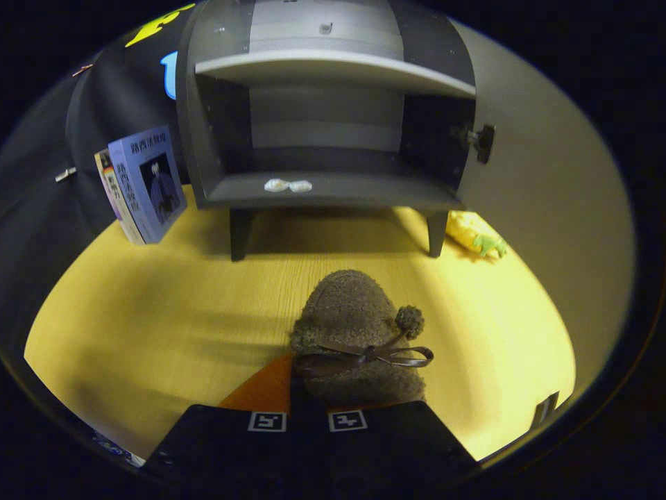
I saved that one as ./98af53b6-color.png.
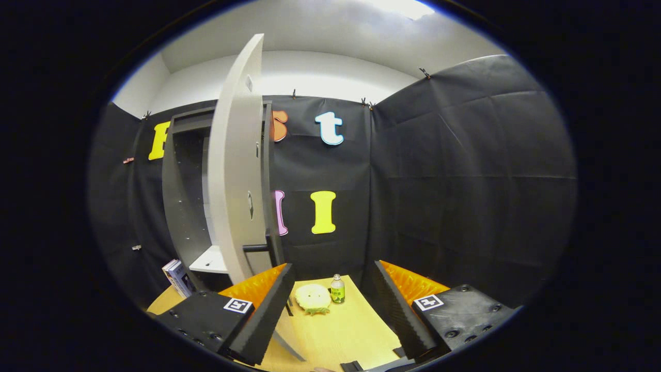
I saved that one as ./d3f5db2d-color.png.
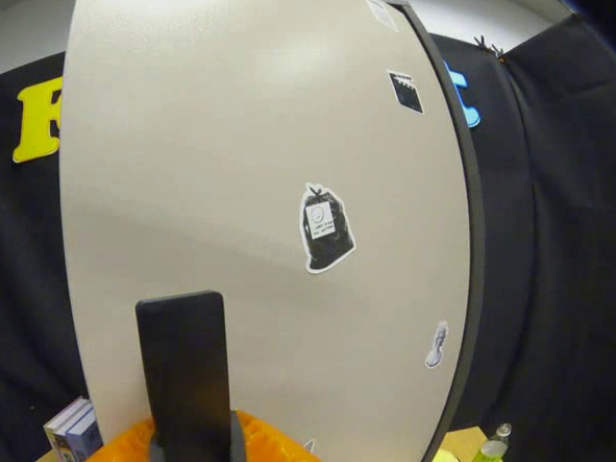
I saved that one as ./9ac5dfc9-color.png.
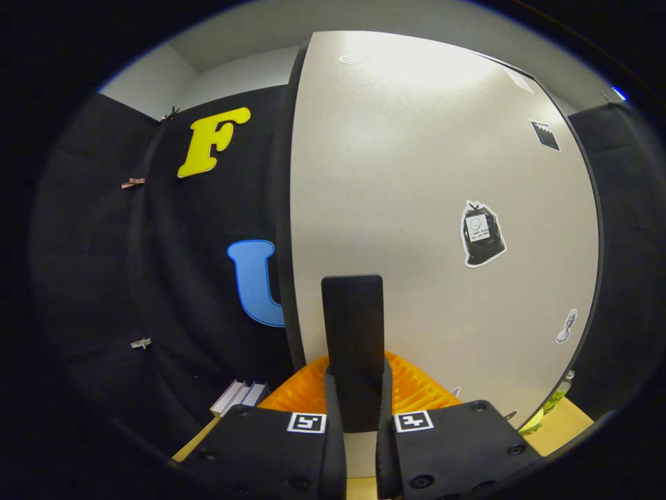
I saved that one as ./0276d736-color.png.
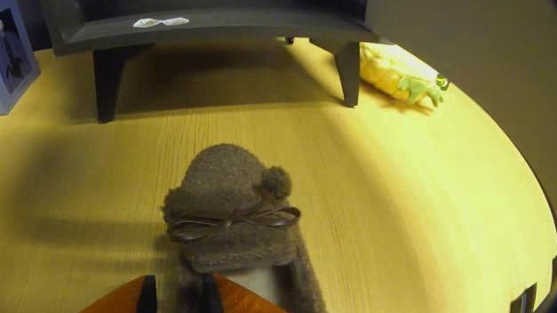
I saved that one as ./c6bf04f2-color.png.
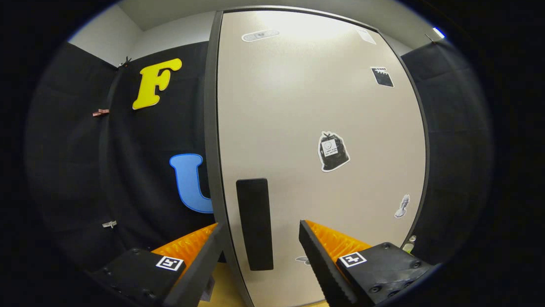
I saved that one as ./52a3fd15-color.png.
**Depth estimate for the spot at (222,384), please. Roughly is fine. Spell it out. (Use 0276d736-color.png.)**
sixty-three centimetres

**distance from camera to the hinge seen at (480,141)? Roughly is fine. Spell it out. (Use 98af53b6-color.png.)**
twenty centimetres

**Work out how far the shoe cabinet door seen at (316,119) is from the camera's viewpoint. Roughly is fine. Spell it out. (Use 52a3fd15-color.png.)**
twenty centimetres

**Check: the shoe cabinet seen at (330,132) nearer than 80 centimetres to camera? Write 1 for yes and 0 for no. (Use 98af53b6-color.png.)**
1

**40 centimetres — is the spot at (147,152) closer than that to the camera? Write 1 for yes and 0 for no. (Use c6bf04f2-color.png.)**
1

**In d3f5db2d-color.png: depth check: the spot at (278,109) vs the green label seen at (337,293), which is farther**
the spot at (278,109)

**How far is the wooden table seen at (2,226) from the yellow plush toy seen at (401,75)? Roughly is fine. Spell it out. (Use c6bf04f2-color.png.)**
fifty centimetres

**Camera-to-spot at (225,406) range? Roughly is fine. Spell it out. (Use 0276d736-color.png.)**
thirty-three centimetres

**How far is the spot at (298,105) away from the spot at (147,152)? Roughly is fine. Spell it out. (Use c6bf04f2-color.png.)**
twenty centimetres

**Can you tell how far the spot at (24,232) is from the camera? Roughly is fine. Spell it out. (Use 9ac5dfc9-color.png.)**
sixty-seven centimetres

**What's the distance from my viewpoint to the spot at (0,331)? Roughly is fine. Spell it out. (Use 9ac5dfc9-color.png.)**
sixty-three centimetres

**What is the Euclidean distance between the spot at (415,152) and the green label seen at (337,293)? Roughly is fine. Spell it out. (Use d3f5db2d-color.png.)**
eighty-five centimetres

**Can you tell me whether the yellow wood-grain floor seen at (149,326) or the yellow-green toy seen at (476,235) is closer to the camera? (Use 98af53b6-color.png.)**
the yellow wood-grain floor

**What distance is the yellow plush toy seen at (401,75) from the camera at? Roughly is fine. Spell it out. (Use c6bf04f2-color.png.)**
thirty-six centimetres

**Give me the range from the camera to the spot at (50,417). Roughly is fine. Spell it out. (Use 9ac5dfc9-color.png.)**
sixty-six centimetres

